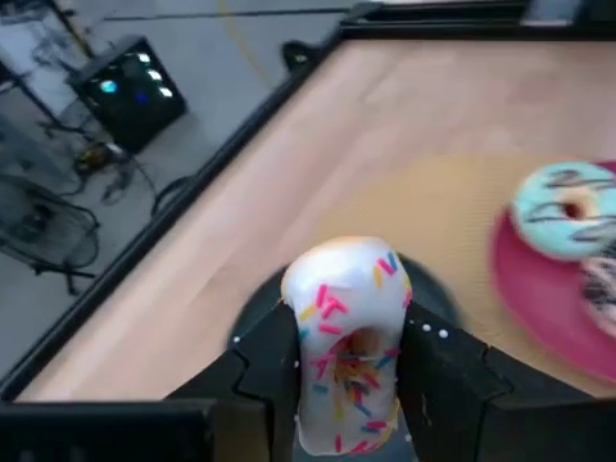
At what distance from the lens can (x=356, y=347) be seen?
0.093 metres

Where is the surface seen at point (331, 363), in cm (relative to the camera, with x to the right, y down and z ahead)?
(0.5, 2.9, 9.0)

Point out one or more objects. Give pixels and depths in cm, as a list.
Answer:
- pale pink sprinkled donut (347, 336): 9.1 cm

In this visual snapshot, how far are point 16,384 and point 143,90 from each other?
7.693ft

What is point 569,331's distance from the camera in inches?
11.92

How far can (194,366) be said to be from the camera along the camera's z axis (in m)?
0.385

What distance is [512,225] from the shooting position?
0.359 metres

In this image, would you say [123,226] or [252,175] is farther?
[123,226]

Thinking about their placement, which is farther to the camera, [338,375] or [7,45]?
[7,45]

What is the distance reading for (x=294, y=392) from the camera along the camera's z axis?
3.34 inches

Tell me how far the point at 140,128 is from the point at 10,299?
1.207 meters

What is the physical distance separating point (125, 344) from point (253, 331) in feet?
1.311

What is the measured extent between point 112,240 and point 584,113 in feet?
6.299

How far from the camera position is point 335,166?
0.511m

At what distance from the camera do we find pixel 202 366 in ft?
1.256

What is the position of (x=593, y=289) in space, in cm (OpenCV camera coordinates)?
(20.0, 4.1, 29.1)

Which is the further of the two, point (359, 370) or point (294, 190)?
point (294, 190)

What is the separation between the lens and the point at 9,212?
6.550 ft
